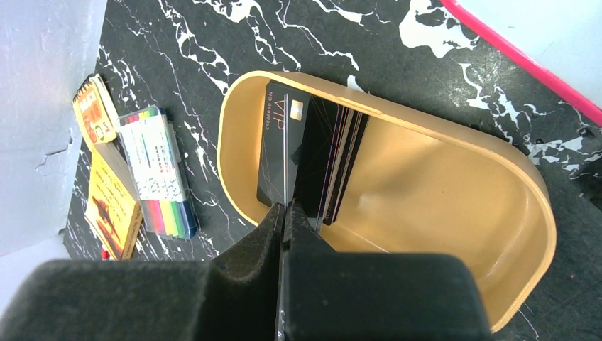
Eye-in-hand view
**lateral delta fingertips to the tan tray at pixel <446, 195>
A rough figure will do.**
9 cm right

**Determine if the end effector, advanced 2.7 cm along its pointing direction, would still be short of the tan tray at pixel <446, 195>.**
Nope

